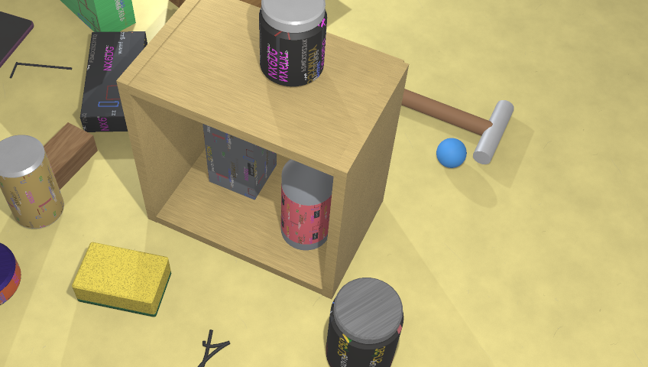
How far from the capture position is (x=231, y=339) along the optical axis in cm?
98.9

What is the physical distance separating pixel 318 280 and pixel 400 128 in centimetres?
29.4

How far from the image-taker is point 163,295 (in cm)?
101.6

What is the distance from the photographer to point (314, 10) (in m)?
0.809

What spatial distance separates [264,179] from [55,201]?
273mm

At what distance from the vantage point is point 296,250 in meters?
1.051

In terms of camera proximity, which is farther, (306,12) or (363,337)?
(363,337)

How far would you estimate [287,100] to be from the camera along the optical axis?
863 mm

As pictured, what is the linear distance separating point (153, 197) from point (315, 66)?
0.314 m

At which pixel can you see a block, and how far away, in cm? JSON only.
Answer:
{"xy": [69, 152], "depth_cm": 110.0}

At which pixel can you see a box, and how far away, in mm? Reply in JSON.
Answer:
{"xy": [103, 77], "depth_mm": 1184}

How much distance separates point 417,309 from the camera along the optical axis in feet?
3.364

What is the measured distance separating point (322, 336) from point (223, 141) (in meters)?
0.273

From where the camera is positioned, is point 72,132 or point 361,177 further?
point 72,132

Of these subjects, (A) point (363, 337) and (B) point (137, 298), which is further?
(B) point (137, 298)

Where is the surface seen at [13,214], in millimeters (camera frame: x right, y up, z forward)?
(-405, -40, 1054)

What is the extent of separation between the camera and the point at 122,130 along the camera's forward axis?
3.830 feet

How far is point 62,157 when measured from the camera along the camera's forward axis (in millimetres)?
1094

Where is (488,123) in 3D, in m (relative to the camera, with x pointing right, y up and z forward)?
(0.241, 0.088, 1.180)
